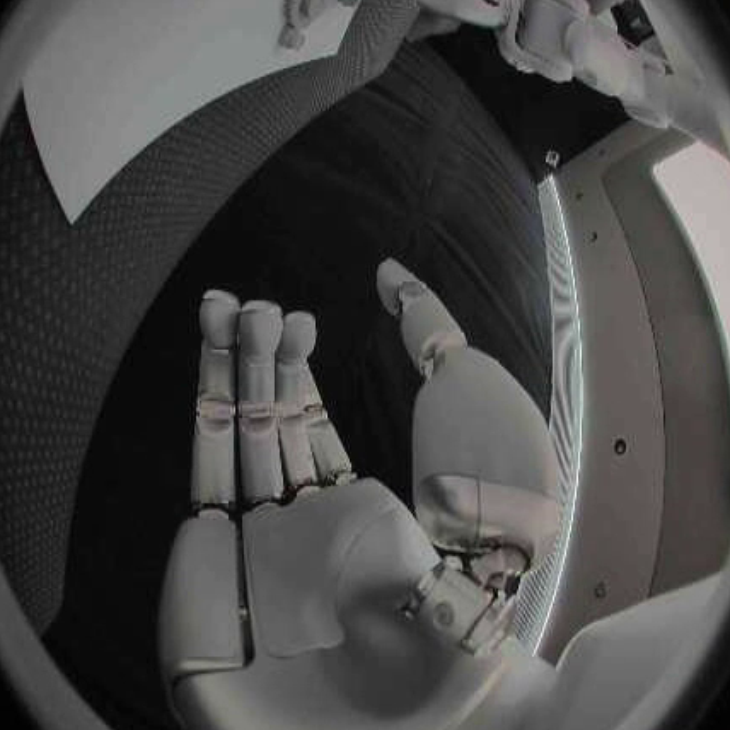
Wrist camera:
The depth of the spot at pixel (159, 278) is 19.3 cm.
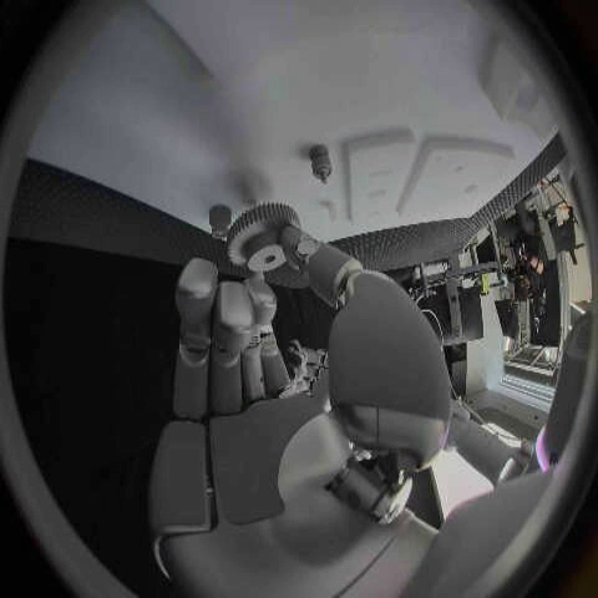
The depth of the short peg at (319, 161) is 9.5 cm.
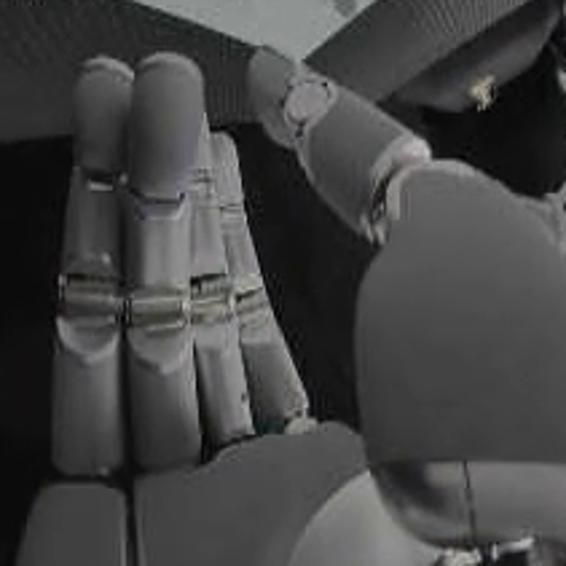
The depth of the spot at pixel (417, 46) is 51.0 cm.
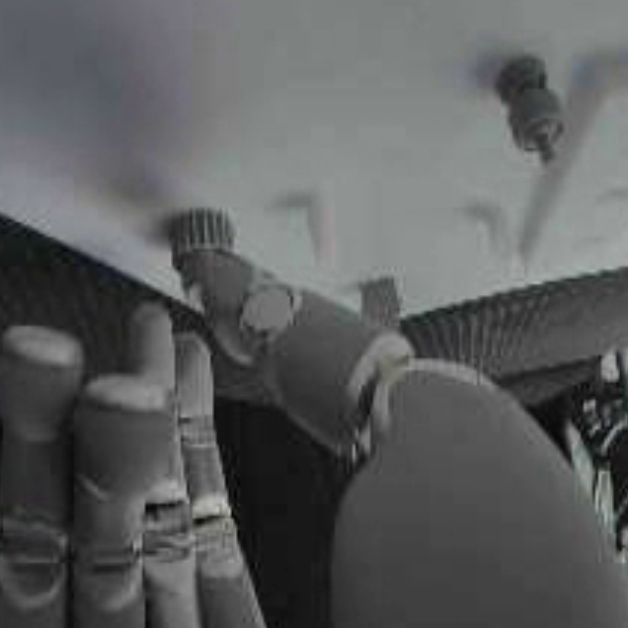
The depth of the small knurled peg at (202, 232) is 12.4 cm.
